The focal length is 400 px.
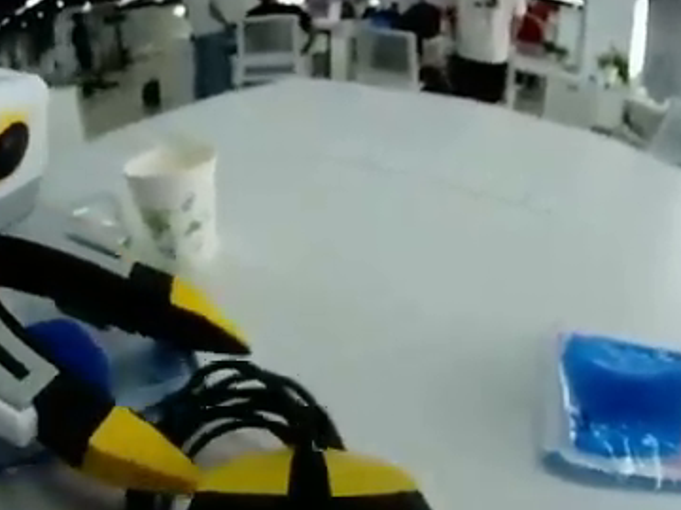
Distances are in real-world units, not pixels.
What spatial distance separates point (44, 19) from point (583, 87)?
5.91 metres

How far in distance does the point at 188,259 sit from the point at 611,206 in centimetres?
49.6

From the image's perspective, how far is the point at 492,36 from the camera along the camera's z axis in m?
2.10

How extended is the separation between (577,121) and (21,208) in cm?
312.0

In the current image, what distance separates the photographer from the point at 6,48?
129.32 inches

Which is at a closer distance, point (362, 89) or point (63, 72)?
point (362, 89)

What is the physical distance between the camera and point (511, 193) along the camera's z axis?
0.43 meters

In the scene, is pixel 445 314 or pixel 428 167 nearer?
pixel 445 314

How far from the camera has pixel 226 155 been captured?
509 mm

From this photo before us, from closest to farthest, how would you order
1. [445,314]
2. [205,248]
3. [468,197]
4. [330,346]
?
[330,346], [445,314], [205,248], [468,197]

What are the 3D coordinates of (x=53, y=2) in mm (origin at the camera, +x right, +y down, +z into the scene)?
(-3633, -3445, 3484)

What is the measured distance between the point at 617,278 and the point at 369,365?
0.824 ft

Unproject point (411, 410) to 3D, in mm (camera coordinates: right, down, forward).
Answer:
(37, 79, 192)

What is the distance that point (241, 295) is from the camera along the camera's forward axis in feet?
0.87

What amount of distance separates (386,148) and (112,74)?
17.246 feet

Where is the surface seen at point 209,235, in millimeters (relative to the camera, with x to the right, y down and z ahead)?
(-99, -16, 292)

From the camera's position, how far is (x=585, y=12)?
3.77 m

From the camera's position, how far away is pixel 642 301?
0.894 feet

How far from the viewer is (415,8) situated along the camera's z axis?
2.29 m

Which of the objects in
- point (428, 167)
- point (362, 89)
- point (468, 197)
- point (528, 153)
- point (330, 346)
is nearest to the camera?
point (330, 346)

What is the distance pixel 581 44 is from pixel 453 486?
5.78 metres

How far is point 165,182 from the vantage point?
0.815 feet

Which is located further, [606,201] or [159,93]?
[159,93]
